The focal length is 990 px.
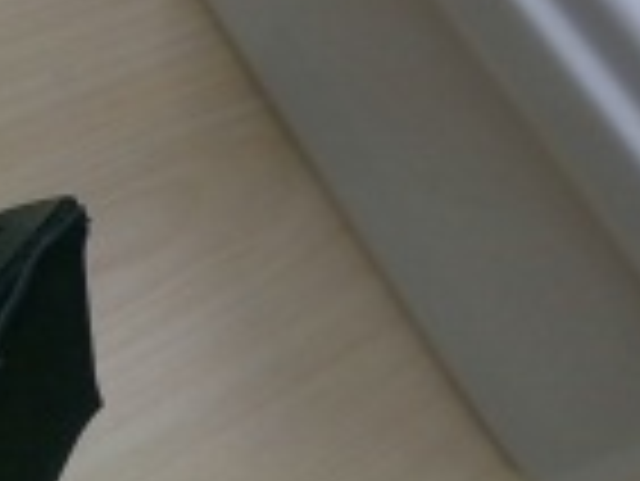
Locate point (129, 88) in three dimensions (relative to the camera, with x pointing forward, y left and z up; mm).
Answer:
(280, 54, 43)

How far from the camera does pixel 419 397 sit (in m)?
0.26

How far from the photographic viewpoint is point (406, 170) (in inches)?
9.08

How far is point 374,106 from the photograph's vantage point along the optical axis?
0.753 ft

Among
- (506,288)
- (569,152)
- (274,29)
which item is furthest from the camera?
(274,29)

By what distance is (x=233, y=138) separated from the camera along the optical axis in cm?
28.0

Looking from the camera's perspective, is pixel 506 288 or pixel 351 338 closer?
pixel 506 288

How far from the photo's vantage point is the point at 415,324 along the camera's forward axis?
0.27 m

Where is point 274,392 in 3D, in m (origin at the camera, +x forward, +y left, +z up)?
(0.256, 0.011, -0.039)

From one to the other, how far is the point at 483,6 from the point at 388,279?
0.11 metres

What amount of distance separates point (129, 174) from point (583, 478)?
0.14 m

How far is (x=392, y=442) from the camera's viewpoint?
25.8 centimetres

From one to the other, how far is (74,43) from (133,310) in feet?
0.27

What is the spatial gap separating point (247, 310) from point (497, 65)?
114 mm

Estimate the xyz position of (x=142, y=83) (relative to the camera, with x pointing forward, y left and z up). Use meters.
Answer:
(0.282, 0.050, 0.045)

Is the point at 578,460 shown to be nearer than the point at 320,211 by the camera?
Yes

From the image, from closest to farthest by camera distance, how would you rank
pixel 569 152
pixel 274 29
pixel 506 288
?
pixel 569 152 < pixel 506 288 < pixel 274 29

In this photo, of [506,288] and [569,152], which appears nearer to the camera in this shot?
[569,152]

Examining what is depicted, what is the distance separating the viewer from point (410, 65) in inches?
8.18

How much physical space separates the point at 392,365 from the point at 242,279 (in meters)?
0.05

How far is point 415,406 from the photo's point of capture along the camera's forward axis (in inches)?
10.32

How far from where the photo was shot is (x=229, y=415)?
0.827 feet

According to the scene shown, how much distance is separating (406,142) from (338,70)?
2.6 centimetres
